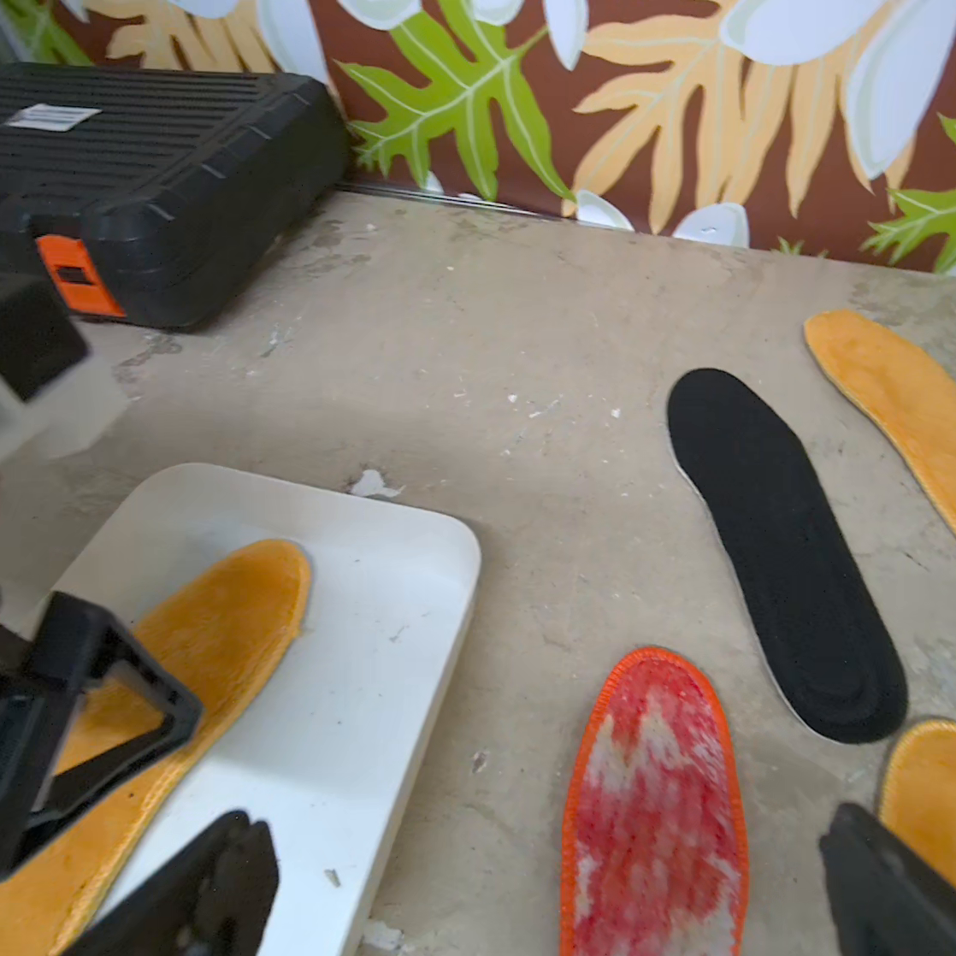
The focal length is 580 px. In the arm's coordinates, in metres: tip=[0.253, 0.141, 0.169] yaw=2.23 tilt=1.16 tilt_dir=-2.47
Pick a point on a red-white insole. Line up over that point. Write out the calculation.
Red-white insole: pixel (654, 827)
Spot straight below the gripper: (551, 946)
Offset right in the picture ≈ 0.042 m
Offset up in the picture ≈ 0.037 m
Picture right, in the arm's axes = (cos(yaw), sin(yaw)) = (cos(2.23), sin(2.23)) = (-0.612, 0.790)
Picture up, in the arm's axes = (-sin(yaw), cos(yaw)) = (-0.790, -0.612)
Move = offset right × picture right + offset up × picture up = 0.042 × (-0.612, 0.790) + 0.037 × (-0.790, -0.612) = (-0.055, 0.011) m
Target = tip + move = (0.253, 0.141) + (-0.055, 0.011) = (0.198, 0.152) m
Length of the move = √((-0.055)² + 0.011²) = 0.056 m
Lined up to begin with (within 0.02 m)? 0.056 ≥ 0.02, so no
